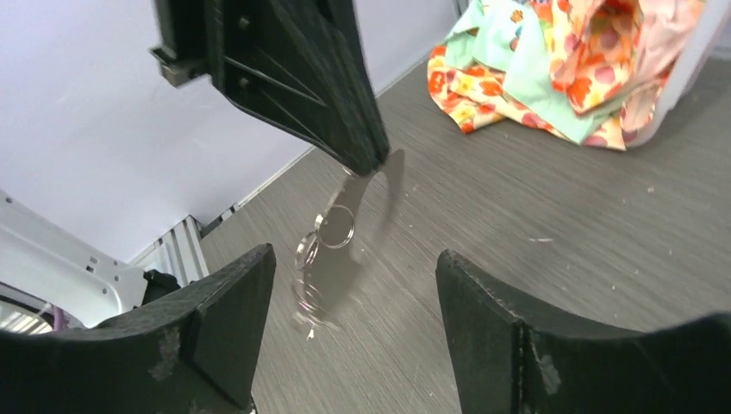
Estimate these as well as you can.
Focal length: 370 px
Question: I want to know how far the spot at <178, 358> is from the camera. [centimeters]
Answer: Estimated at 7.4 centimeters.

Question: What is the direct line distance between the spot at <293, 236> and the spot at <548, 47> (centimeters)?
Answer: 44.2 centimeters

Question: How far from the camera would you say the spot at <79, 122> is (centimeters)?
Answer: Close to 57.7 centimeters.

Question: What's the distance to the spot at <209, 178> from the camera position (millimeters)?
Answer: I'd estimate 728 millimeters.

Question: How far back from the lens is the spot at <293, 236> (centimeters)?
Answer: It's 58.5 centimeters away.

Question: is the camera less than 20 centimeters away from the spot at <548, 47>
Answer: Nope

